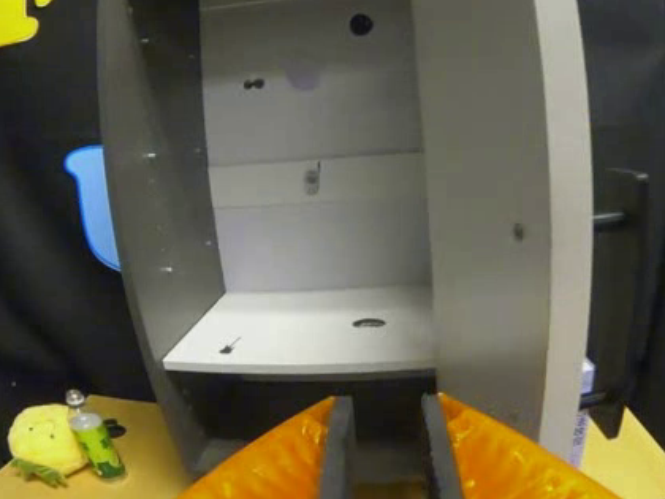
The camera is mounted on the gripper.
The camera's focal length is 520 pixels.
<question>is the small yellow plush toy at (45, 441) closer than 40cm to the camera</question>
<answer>nope</answer>
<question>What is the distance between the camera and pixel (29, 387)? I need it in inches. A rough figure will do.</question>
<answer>38in</answer>
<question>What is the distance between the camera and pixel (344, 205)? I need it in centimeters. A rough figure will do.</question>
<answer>80cm</answer>
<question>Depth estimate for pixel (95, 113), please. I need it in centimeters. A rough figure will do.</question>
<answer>85cm</answer>
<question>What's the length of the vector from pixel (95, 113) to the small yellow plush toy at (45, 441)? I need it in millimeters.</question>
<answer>661mm</answer>
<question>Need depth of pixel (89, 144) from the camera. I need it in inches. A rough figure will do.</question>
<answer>34in</answer>
